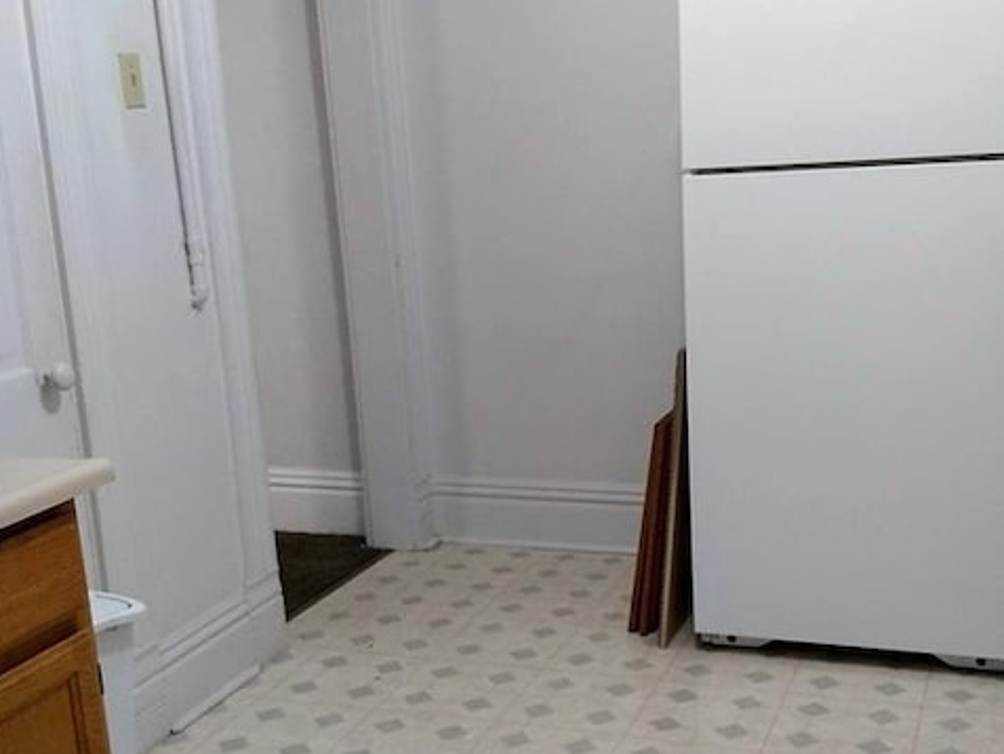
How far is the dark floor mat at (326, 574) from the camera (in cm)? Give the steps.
Opposite edges: (276, 552), (385, 552)
Actual size ~ 33.6 cm
Size in pixels = 385 - 276 = 109 px
Focal length ~ 1350 px
Distance from the camera = focal length * actual size / size in pixels = 1350 * 33.6 / 109 = 416.1 cm
